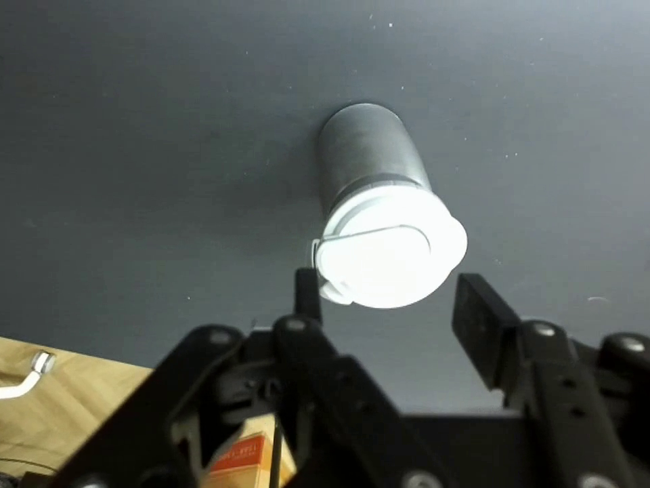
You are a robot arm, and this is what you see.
- true width of the lid located at (392, 245): 91 mm
- the lid located at (392, 245) distance from lens: 310 mm
